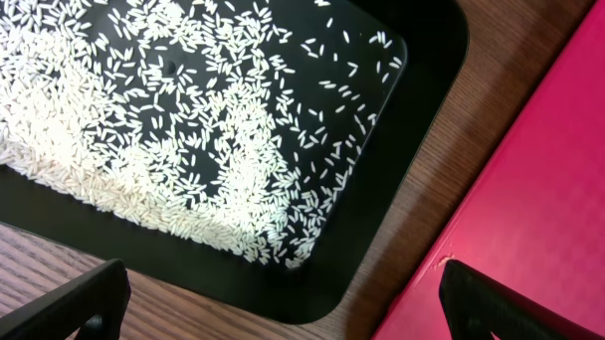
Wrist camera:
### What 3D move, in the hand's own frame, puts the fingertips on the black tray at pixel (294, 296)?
0.5 cm to the right, 8.0 cm down, 6.2 cm forward

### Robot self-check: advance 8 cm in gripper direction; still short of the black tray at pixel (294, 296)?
No

